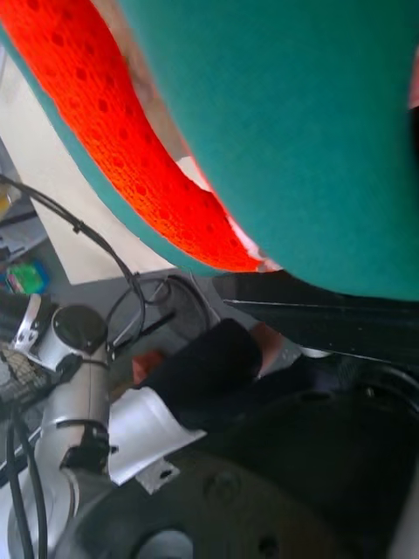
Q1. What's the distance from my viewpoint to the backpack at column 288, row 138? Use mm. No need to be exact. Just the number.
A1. 47

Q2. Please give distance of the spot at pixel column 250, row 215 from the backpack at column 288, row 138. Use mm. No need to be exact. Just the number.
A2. 13

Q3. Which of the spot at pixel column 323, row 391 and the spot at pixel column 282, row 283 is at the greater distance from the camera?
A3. spot at pixel column 323, row 391

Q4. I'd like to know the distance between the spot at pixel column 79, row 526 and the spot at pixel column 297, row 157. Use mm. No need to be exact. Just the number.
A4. 269

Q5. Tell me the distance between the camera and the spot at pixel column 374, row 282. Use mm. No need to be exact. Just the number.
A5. 55

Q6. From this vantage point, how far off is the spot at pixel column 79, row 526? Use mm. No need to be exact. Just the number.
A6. 225

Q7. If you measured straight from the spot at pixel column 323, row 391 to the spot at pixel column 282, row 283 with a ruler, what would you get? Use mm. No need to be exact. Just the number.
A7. 300

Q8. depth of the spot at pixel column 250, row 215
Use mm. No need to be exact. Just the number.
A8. 56

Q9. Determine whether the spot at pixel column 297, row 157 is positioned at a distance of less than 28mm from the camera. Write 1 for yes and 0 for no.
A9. 0

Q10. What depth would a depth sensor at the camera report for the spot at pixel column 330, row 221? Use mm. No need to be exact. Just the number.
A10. 51

